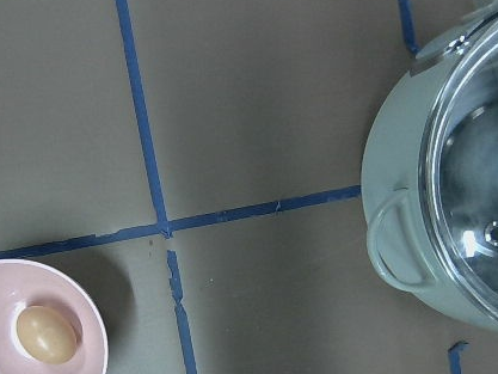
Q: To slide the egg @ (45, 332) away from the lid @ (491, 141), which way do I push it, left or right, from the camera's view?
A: left
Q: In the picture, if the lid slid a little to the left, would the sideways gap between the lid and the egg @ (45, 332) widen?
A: no
